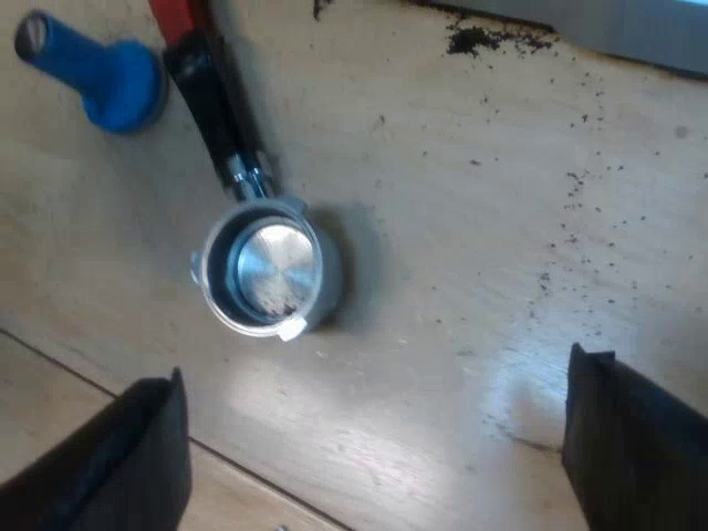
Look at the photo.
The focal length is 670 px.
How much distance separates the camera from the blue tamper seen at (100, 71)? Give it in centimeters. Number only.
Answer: 35.5
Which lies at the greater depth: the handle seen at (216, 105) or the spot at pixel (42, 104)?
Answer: spot at pixel (42, 104)
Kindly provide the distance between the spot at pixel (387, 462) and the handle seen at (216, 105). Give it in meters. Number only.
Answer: 0.190
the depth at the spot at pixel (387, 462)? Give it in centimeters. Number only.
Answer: 30.6
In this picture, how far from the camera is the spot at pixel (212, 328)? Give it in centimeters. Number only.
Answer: 34.9
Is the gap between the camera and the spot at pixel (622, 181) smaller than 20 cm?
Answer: no
